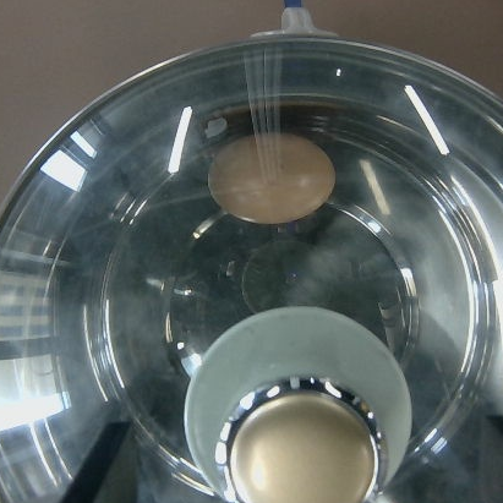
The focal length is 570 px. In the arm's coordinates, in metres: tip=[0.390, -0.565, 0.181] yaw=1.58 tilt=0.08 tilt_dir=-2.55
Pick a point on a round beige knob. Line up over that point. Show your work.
Round beige knob: pixel (302, 452)
Where the gripper would land: (304, 431)
Offset right in the picture ≈ -0.001 m
Offset up in the picture ≈ 0.001 m
Picture right, in the arm's axes = (cos(yaw), sin(yaw)) = (cos(1.58), sin(1.58)) = (-0.009, 1.000)
Picture up, in the arm's axes = (-sin(yaw), cos(yaw)) = (-1.000, -0.009)
Move = offset right * picture right + offset up * picture up = -0.001 * (-0.009, 1.000) + 0.001 * (-1.000, -0.009) = (-0.001, -0.001) m
Goal = tip + move = (0.390, -0.565) + (-0.001, -0.001) = (0.389, -0.566) m
Length of the move = sqrt((-0.001)^2 + (-0.001)^2) = 0.001 m
Lined up before the move (within 0.02 m)? 0.001 < 0.02, so yes
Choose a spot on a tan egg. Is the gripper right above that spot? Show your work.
Tan egg: pixel (271, 179)
Where the gripper would land: (304, 431)
Offset right in the picture ≈ -0.011 m
Offset up in the picture ≈ 0.076 m
Picture right, in the arm's axes = (cos(yaw), sin(yaw)) = (cos(1.58), sin(1.58)) = (-0.009, 1.000)
Picture up, in the arm's axes = (-sin(yaw), cos(yaw)) = (-1.000, -0.009)
Move = offset right * picture right + offset up * picture up = -0.011 * (-0.009, 1.000) + 0.076 * (-1.000, -0.009) = (-0.076, -0.012) m
Goal = tip + move = (0.390, -0.565) + (-0.076, -0.012) = (0.314, -0.577) m
Length of the move = sqrt((-0.076)^2 + (-0.012)^2) = 0.077 m
Lined up (within 0.02 m)? 0.077 >= 0.02, so no
